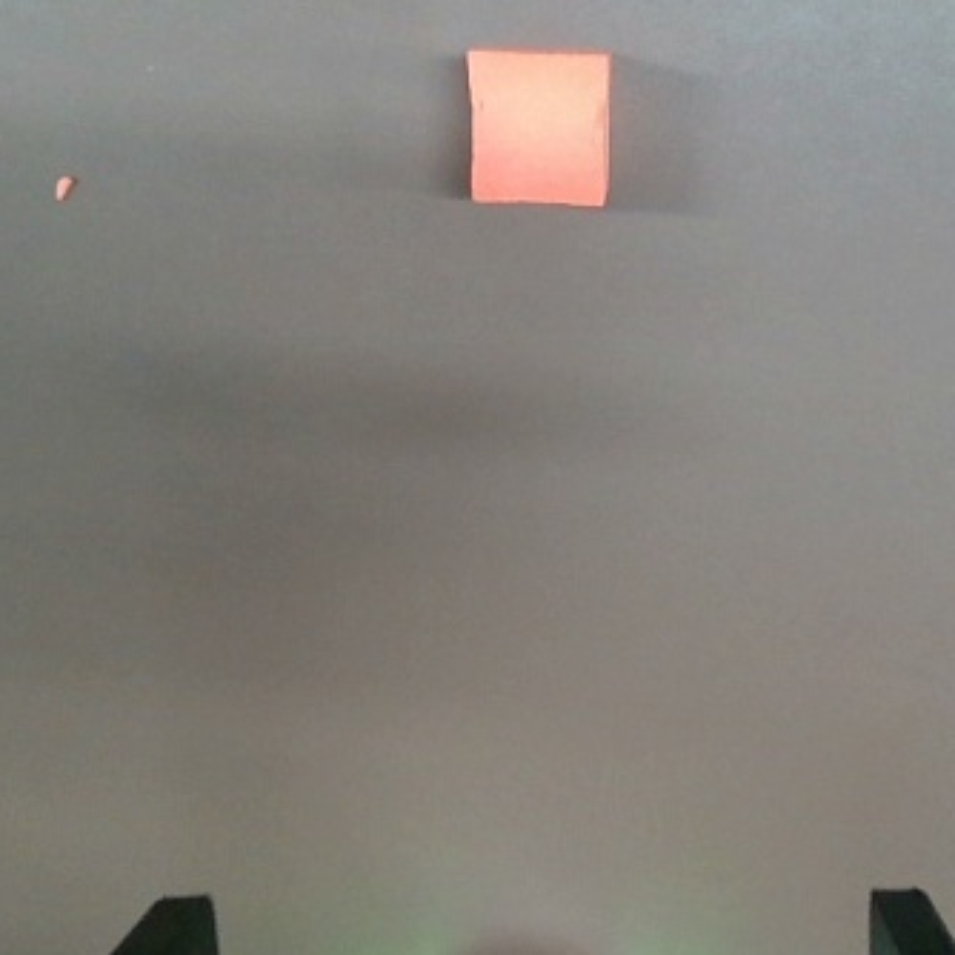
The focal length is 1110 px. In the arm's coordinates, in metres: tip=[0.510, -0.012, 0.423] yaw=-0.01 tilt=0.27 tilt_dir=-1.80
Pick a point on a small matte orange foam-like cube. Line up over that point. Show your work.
Small matte orange foam-like cube: at (538, 101)
Spot straight below the gripper: (637, 305)
Error right in the picture: about -0.040 m
Error up in the picture: about 0.101 m
Picture right, in the arm's axes = (cos(yaw), sin(yaw)) = (cos(-0.01), sin(-0.01)) = (1.000, -0.010)
Picture up, in the arm's axes = (-sin(yaw), cos(yaw)) = (0.010, 1.000)
Move = error right * picture right + error up * picture up = -0.040 * (1.000, -0.010) + 0.101 * (0.010, 1.000) = (-0.039, 0.101) m
New position = tip + move = (0.510, -0.012) + (-0.039, 0.101) = (0.471, 0.089) m
Length of the move = sqrt((-0.039)^2 + 0.101^2) = 0.108 m
Lined up already (within 0.02 m)? 0.108 >= 0.02, so no
